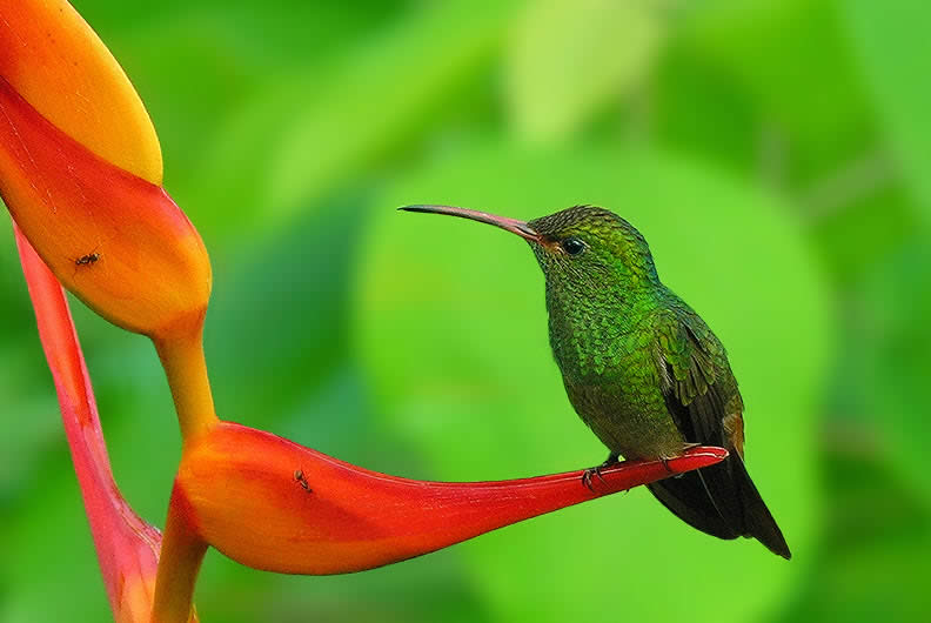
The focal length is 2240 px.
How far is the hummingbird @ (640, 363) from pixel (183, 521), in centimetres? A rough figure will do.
Estimated: 9 cm.
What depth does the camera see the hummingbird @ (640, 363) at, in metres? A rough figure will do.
0.37 m.
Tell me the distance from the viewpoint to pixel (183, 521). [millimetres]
Roughly 311 mm from the viewpoint.
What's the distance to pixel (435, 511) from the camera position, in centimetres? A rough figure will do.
I'd estimate 31 cm.
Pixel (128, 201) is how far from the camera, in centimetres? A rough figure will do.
Around 31 cm.
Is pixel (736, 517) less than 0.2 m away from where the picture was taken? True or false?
false
